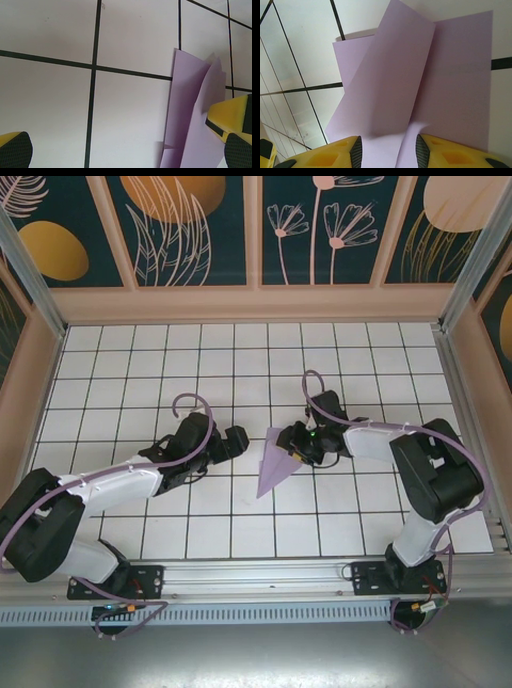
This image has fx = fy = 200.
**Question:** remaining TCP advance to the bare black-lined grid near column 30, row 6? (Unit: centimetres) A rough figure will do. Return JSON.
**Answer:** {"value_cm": 8}

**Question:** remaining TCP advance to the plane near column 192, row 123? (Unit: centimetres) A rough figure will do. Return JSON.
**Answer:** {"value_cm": 10}

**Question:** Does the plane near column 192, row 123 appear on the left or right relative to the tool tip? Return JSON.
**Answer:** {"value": "right"}

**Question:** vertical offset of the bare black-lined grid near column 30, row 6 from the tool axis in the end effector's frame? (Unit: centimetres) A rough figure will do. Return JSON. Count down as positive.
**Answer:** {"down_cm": -5}

